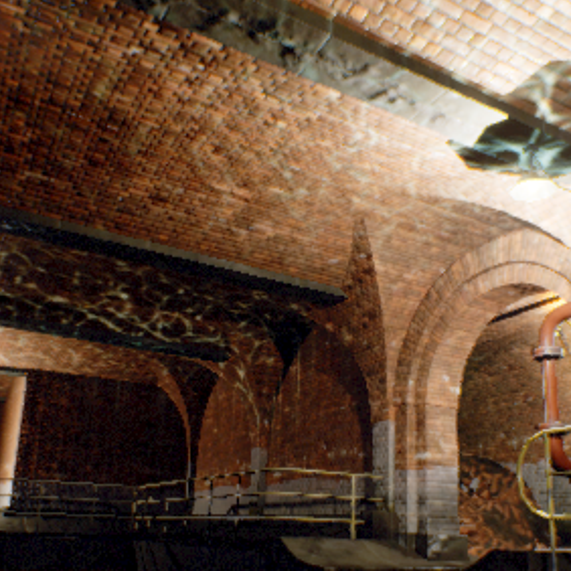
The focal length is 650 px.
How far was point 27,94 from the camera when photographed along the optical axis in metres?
7.25

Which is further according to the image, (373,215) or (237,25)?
(373,215)

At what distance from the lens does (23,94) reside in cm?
726

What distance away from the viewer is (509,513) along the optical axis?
519 inches

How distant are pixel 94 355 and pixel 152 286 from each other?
19.3 feet

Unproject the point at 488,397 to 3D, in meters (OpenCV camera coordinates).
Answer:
(4.99, 2.84, 15.61)

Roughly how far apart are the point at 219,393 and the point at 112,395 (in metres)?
3.14

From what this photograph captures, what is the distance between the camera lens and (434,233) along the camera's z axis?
9.91 meters

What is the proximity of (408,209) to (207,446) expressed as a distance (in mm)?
11562

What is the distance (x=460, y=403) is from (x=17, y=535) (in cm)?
1145

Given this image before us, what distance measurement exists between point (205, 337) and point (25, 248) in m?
4.85

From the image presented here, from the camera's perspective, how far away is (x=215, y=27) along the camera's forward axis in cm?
556

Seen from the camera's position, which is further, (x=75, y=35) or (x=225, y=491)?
(x=225, y=491)

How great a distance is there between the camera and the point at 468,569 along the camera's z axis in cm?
586

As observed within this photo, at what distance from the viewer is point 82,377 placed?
18.4m

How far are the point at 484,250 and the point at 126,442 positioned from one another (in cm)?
1246

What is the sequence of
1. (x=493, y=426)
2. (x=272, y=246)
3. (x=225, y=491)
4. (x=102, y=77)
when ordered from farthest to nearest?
(x=225, y=491) → (x=493, y=426) → (x=272, y=246) → (x=102, y=77)

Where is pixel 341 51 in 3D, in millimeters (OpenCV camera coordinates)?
(471, -1915, 5755)

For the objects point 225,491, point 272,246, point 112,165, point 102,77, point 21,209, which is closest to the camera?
point 102,77

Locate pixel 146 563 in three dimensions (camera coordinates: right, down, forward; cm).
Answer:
(-318, 642, 1415)

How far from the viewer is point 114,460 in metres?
18.0

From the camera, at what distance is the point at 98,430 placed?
18.1m

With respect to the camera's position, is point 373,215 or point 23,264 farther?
point 23,264
